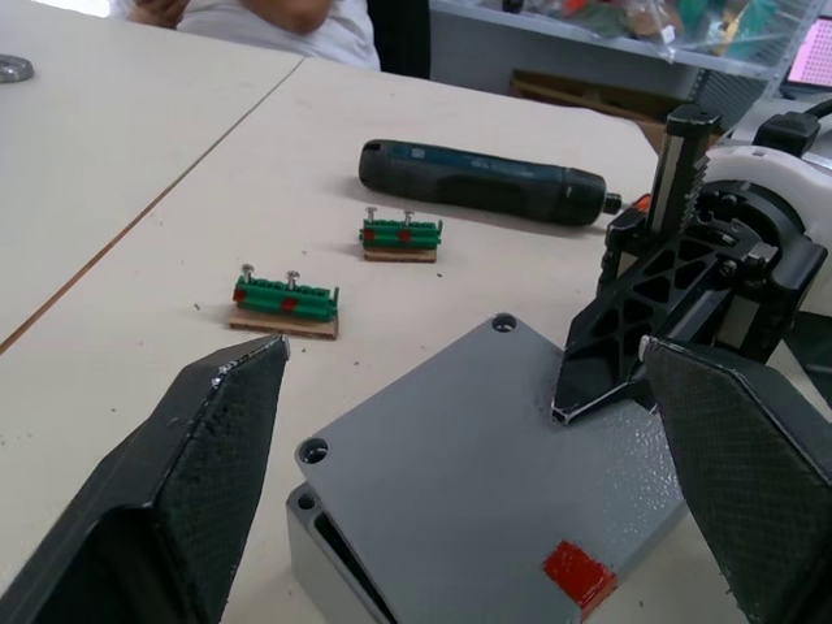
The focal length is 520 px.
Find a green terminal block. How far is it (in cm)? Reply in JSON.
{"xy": [261, 295], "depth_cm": 23.8}
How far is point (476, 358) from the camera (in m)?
0.149
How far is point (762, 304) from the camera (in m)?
0.152
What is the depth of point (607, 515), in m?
0.115
